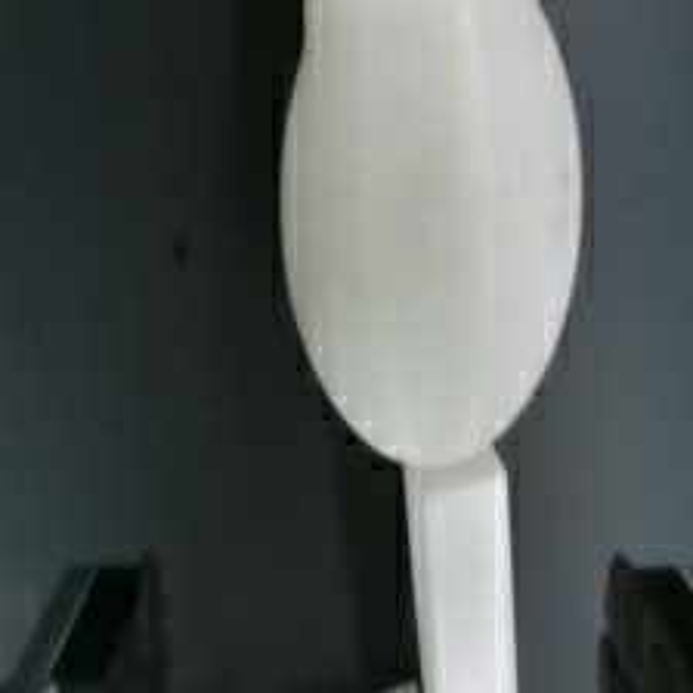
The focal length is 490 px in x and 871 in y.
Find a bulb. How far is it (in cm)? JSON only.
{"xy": [419, 233], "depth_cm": 8.8}
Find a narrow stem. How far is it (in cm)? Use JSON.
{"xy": [465, 573], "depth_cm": 11.9}
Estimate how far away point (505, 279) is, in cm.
9.0
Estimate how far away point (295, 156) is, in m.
0.09
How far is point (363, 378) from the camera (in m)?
0.10
